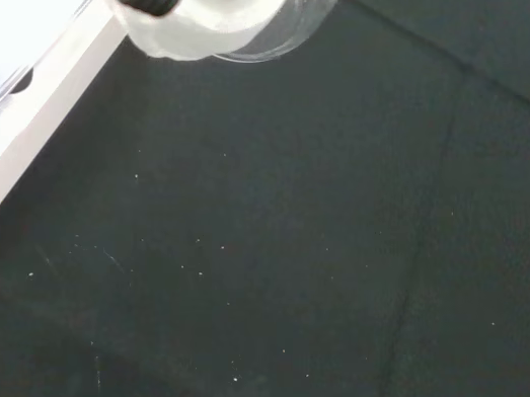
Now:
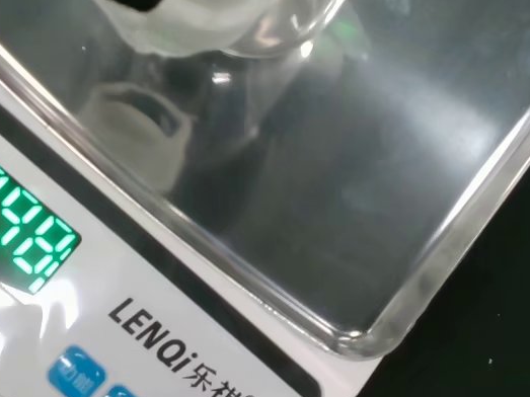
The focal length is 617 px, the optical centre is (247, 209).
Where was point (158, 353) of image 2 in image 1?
out of view
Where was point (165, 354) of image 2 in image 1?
out of view
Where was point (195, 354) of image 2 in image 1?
out of view
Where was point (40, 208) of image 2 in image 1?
out of view
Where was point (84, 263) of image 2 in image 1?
out of view
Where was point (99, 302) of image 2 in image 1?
out of view
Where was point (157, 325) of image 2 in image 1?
out of view
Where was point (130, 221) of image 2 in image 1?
out of view
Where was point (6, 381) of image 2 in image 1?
out of view
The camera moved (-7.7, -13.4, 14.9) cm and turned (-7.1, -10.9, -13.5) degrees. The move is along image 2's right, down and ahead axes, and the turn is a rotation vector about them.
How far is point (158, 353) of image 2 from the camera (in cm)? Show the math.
Same point in image 1: out of view, so can't triangulate
Depth: about 16.6 cm
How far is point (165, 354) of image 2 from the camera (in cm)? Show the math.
Same point in image 1: out of view, so can't triangulate
Depth: about 16.6 cm
